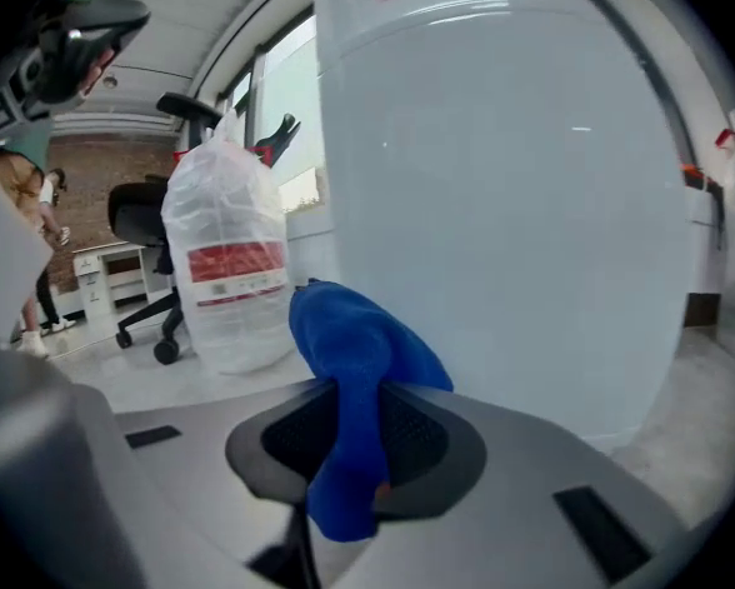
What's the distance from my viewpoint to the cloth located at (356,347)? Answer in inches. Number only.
4.0
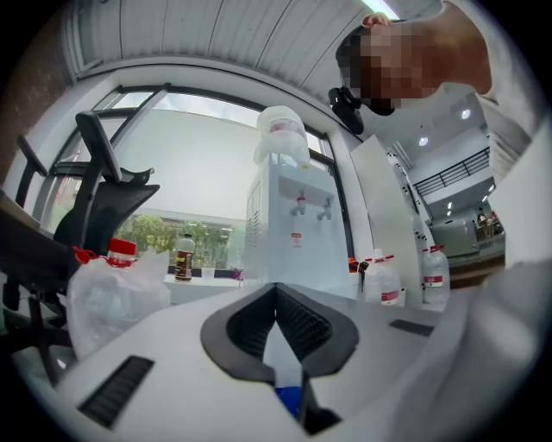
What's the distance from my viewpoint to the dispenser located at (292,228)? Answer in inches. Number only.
15.1
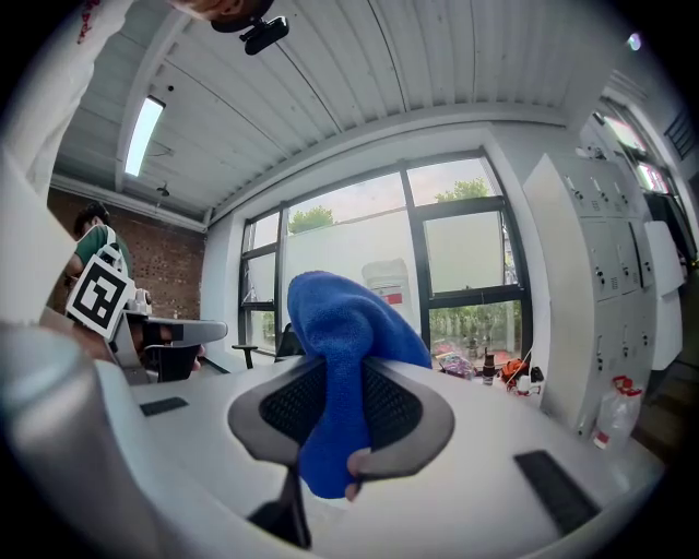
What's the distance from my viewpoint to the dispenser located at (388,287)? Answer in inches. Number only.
34.1
